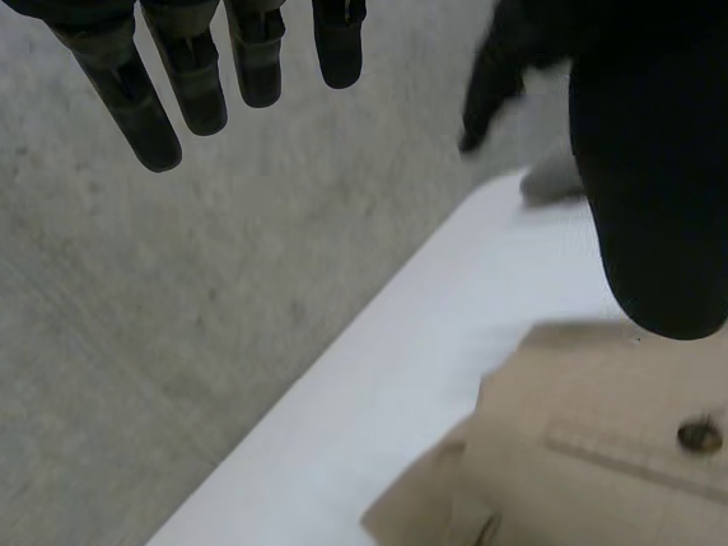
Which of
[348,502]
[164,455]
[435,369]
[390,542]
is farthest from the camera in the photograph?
[164,455]

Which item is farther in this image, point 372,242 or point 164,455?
point 372,242

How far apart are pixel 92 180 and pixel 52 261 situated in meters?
0.106

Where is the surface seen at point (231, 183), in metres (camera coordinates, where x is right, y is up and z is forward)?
(-0.180, 0.121, 0.677)

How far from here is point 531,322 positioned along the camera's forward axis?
45.3 cm

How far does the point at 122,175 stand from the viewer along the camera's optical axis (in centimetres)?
60.2

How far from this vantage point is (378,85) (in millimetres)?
839

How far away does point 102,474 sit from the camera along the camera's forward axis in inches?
21.75

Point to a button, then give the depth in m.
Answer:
[699,437], 0.264 m

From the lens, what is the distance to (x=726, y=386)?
0.920 ft

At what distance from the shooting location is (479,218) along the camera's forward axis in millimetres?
778

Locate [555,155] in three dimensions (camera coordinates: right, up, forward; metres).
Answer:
(0.235, 0.144, 0.617)

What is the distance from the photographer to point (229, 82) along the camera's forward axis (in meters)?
0.690

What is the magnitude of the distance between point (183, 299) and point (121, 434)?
0.567 feet

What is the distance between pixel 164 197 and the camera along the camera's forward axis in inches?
24.67

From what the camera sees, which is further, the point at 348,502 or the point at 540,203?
the point at 540,203

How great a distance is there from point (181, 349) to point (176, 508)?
0.626 ft

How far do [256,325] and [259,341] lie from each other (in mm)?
23
